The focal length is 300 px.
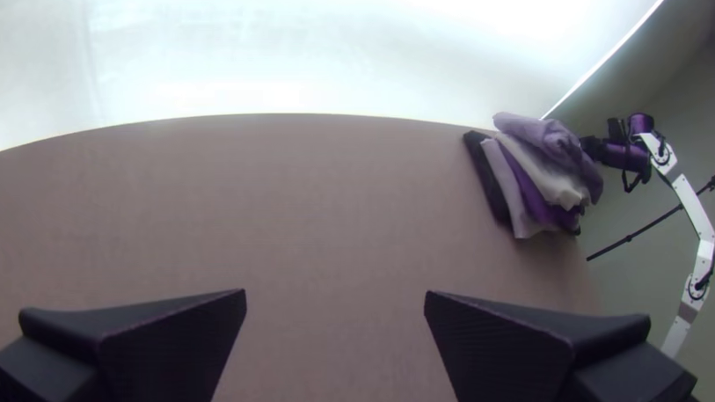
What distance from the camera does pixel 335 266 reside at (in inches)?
12.08

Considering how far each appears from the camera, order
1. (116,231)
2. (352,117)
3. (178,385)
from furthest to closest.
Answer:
(352,117) → (116,231) → (178,385)

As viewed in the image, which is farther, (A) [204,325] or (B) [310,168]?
(B) [310,168]

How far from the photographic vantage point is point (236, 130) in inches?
13.25

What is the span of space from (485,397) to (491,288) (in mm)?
365

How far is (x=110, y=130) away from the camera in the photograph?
0.859ft

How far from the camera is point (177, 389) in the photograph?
5.4 cm

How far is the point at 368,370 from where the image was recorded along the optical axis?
264mm

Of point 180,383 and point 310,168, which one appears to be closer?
point 180,383

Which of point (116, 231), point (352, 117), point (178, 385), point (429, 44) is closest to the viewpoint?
point (178, 385)

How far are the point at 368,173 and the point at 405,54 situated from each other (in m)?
0.282

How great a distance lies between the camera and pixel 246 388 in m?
0.210

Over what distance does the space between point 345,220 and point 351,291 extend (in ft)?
0.266

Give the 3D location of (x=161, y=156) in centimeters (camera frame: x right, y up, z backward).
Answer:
(-21.2, 5.3, -27.9)

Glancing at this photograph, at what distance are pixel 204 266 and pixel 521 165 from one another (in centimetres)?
47.1

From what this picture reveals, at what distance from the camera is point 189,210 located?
0.267 meters

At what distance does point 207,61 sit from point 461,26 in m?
0.451

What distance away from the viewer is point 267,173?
1.070 feet

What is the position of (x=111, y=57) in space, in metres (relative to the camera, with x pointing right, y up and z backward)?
(-0.337, 0.212, -0.284)

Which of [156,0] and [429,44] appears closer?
[156,0]

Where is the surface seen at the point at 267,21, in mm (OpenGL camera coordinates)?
(-121, 259, -365)

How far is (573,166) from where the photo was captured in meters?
0.445

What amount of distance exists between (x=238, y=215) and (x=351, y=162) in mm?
162
